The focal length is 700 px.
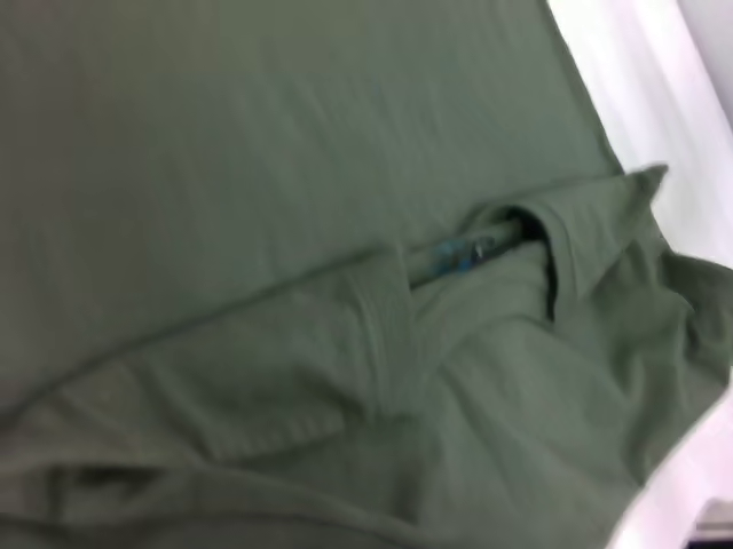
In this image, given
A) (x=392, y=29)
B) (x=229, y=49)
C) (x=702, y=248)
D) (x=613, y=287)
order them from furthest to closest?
1. (x=702, y=248)
2. (x=613, y=287)
3. (x=392, y=29)
4. (x=229, y=49)

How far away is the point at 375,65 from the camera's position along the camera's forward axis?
372 millimetres

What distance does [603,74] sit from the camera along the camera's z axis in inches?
22.64

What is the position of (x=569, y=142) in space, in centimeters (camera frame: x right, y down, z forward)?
(15.0, -9.7, 49.9)

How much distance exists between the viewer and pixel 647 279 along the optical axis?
512 millimetres

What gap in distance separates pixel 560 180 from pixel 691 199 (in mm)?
223

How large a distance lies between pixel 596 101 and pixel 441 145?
0.220 meters

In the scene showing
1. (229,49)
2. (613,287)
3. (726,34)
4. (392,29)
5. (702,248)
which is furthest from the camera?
(726,34)

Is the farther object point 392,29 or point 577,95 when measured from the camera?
point 577,95

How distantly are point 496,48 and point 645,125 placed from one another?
21.1 centimetres

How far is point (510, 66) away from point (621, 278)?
167mm

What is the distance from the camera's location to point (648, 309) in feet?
1.645

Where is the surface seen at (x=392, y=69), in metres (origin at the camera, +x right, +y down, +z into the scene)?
(0.018, -0.115, 0.382)

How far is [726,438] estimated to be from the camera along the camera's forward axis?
0.539 m

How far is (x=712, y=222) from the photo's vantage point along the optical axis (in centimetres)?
65.1

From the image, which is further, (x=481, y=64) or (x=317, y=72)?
(x=481, y=64)

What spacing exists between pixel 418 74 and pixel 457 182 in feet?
0.216

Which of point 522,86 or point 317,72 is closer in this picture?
point 317,72

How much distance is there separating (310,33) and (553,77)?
0.237 m

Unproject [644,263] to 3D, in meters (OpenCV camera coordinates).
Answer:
(0.208, -0.011, 0.513)

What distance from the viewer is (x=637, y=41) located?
0.656 m

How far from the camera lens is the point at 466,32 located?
0.446 metres

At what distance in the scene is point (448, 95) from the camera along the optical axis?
412 millimetres
